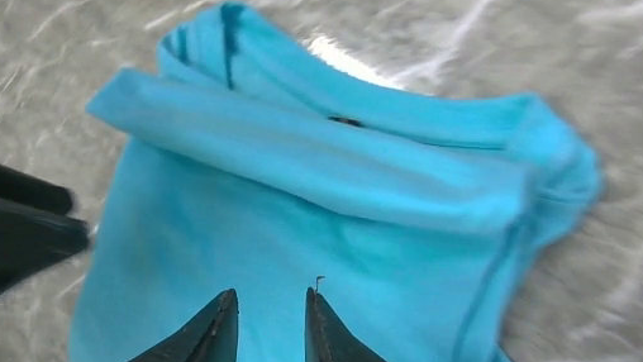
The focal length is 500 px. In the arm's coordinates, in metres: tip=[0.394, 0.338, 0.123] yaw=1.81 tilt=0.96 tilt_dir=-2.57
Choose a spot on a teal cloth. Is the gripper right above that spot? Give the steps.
Teal cloth: pixel (424, 209)
Where the gripper would land: (353, 285)
Offset right in the image ~ 0.036 m
Offset up in the image ~ 0.030 m
Image right, in the arm's axes = (cos(yaw), sin(yaw)) = (cos(1.81), sin(1.81)) = (-0.237, 0.972)
Image up, in the arm's axes = (-sin(yaw), cos(yaw)) = (-0.972, -0.237)
Move = offset right * image right + offset up * image up = 0.036 * (-0.237, 0.972) + 0.030 * (-0.972, -0.237) = (-0.038, 0.028) m
Goal = tip + move = (0.394, 0.338) + (-0.038, 0.028) = (0.356, 0.366) m
Length of the move = sqrt((-0.038)**2 + 0.028**2) = 0.047 m
Lined up (within 0.02 m)? 0.047 >= 0.02, so no
